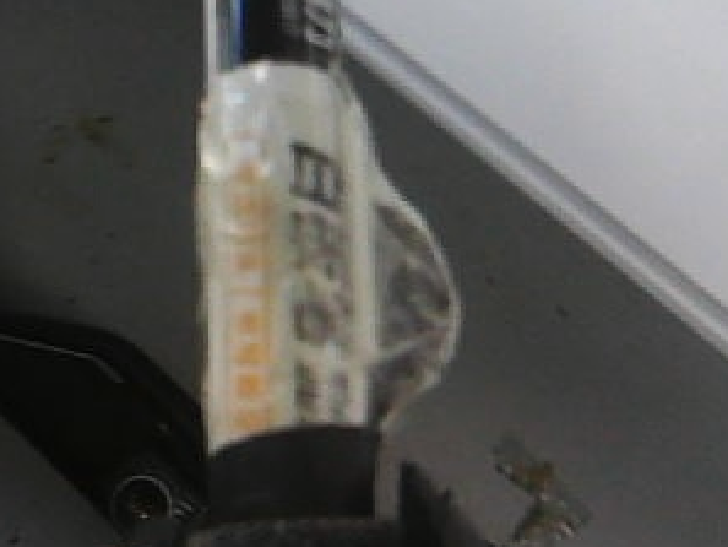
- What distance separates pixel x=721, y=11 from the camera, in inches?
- 13.8 inches
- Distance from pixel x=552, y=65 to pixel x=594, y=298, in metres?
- 0.705 metres
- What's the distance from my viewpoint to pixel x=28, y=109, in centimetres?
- 116.9 centimetres
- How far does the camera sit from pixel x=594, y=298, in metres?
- 1.088 metres
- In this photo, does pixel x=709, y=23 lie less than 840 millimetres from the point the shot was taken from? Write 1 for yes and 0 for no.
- 1
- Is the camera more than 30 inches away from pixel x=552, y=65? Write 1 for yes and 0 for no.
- 0
